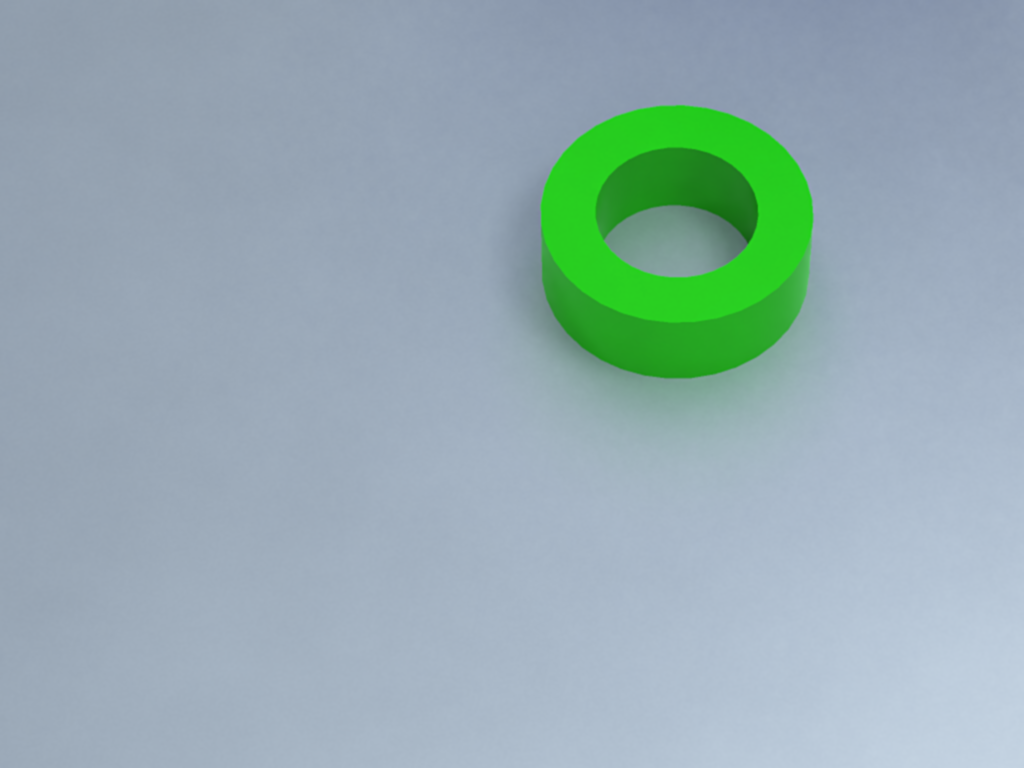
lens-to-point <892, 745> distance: 69 centimeters.
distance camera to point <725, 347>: 73 centimeters.
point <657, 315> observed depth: 72 centimeters.
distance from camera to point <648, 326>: 72 centimeters.
